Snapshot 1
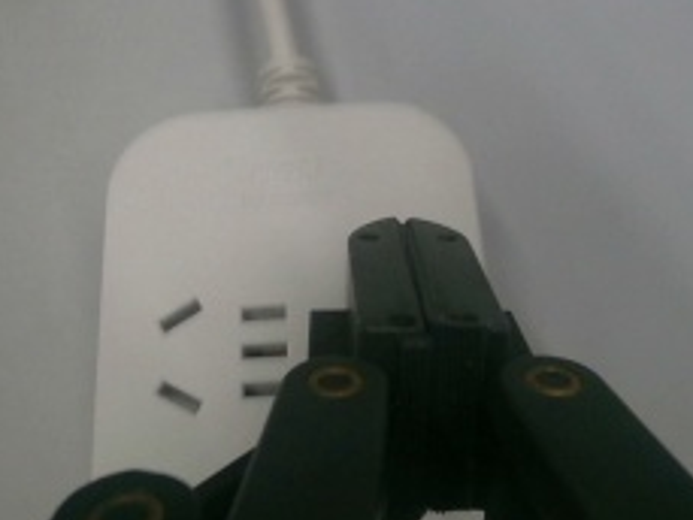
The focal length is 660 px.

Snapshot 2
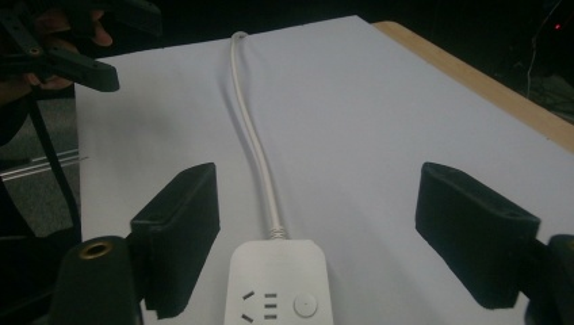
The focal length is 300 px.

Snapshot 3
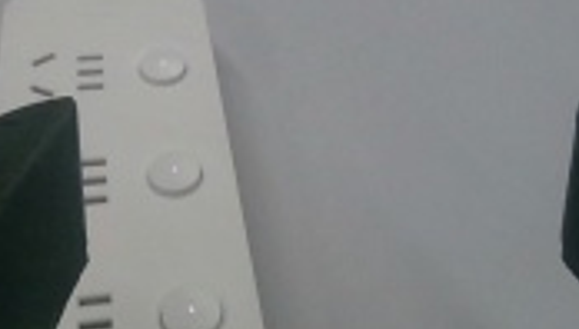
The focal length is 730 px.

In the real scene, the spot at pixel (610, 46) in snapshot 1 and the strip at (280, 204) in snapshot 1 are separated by 4.1 inches, point to point.
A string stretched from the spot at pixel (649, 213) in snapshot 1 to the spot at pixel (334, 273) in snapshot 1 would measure 3.3 inches.
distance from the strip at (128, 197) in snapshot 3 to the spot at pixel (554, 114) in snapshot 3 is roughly 6.7 inches
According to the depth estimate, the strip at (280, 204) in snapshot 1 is 4.7 inches from the camera.
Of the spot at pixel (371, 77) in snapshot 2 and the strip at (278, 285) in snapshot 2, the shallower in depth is the strip at (278, 285) in snapshot 2.
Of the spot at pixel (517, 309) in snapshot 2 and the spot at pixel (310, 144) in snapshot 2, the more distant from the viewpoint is the spot at pixel (310, 144) in snapshot 2.
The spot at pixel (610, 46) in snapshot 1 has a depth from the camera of 6.7 inches.
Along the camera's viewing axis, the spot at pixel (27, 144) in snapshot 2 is 48.8 inches out.
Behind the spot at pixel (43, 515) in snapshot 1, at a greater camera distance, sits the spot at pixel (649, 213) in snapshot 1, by 0.9 inches.
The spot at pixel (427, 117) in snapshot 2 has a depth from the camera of 15.1 inches.
